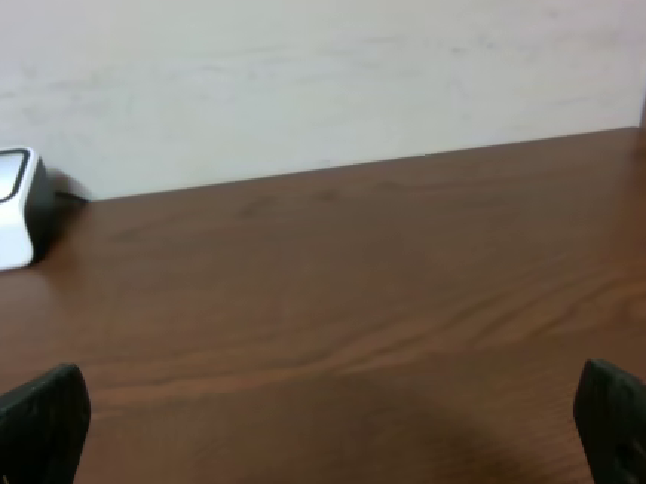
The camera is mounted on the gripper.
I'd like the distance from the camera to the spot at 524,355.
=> Its depth is about 12.3 in.
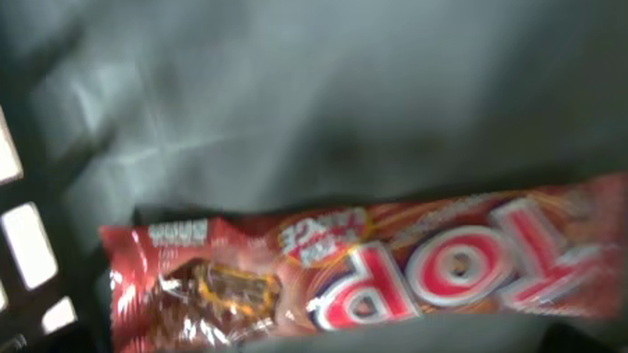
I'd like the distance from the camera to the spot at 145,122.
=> Its depth is about 6.4 in.
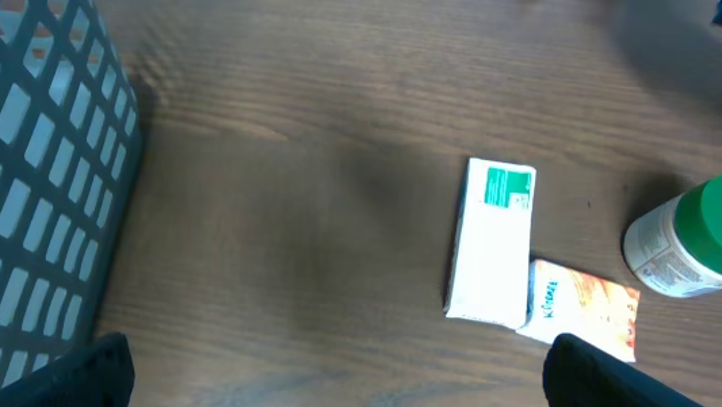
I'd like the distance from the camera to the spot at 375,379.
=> Its depth is about 12.0 in.
